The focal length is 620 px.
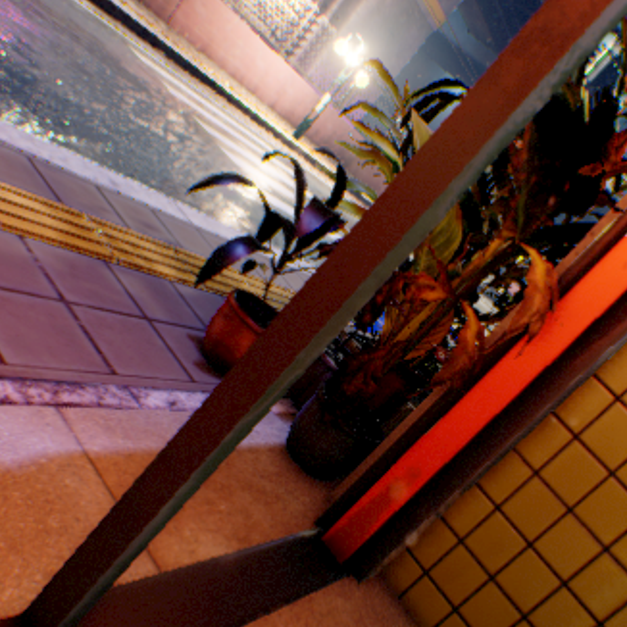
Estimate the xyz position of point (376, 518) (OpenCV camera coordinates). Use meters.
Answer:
(0.20, 0.65, 1.85)

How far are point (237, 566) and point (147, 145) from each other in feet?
14.8

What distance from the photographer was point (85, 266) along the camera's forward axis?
7.92 feet

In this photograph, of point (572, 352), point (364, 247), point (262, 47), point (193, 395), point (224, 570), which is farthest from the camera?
point (262, 47)

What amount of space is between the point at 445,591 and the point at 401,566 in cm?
17

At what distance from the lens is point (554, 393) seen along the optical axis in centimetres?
168

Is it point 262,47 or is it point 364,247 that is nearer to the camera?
point 364,247

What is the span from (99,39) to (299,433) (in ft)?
22.8

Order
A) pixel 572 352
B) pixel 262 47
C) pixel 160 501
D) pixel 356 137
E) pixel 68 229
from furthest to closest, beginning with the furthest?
pixel 356 137
pixel 262 47
pixel 68 229
pixel 572 352
pixel 160 501

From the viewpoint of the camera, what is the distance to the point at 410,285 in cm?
190

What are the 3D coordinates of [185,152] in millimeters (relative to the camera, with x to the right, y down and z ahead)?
(-1153, -1455, 6283)

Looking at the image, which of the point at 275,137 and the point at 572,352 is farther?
the point at 275,137

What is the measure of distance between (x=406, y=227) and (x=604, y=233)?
119cm

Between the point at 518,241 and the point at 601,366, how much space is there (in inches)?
18.6

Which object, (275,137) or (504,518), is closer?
(504,518)

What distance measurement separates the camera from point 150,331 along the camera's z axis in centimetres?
234

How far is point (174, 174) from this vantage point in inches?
210

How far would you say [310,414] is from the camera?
7.27 feet

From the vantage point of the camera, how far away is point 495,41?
28.3m

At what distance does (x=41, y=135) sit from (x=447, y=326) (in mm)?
2763

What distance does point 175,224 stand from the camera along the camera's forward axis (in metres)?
3.56

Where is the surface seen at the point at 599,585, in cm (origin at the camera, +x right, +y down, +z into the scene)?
(85, 81, 165)

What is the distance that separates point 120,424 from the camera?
1.77 meters
